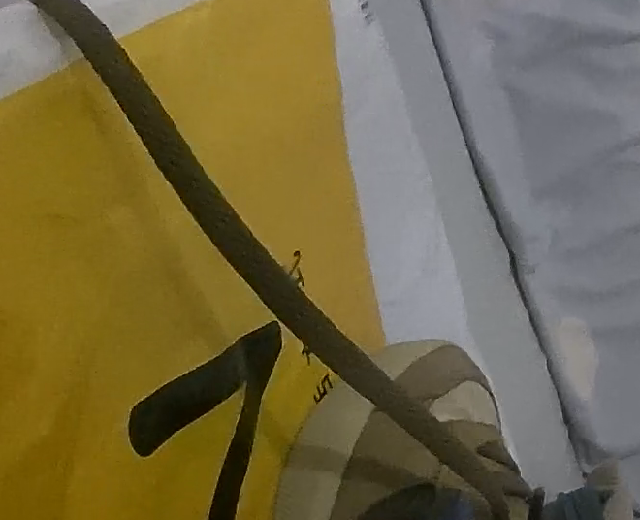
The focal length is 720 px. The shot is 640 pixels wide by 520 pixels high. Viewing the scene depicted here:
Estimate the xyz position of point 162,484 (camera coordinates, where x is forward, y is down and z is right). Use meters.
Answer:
(0.163, 0.051, -0.039)

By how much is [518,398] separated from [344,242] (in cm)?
34.7

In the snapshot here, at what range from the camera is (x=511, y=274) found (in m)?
0.61

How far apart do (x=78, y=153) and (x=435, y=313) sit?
23.5 centimetres

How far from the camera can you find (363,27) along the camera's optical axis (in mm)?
271

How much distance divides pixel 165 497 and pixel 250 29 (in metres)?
0.12

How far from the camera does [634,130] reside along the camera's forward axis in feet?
2.61

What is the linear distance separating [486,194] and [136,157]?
465mm

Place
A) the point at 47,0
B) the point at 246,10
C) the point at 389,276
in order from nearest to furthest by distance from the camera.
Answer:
the point at 47,0 < the point at 246,10 < the point at 389,276

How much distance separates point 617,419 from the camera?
2.738ft

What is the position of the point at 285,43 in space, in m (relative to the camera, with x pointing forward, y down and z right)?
(0.216, -0.066, -0.013)

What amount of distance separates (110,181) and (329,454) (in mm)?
110

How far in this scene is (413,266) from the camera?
318 mm

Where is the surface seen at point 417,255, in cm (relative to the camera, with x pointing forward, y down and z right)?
(32.5, -0.2, 4.4)

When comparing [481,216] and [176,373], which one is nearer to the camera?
[176,373]

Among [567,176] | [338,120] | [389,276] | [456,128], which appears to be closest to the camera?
[338,120]

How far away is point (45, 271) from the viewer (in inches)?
4.89

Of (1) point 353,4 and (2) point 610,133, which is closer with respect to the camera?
(1) point 353,4

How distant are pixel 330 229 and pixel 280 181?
4.2 cm

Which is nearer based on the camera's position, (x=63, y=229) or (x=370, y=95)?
(x=63, y=229)

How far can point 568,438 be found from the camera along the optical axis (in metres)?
0.75

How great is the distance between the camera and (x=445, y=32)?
506 millimetres

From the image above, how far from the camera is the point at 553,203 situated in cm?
75.8
